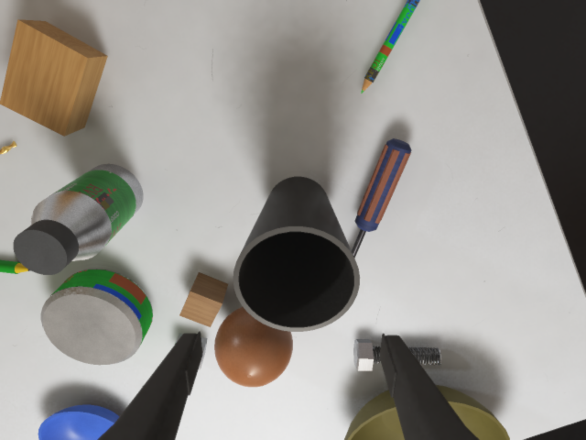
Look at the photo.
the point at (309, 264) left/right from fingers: 1 cm right
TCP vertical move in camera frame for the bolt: down
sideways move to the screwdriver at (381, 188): 6 cm right
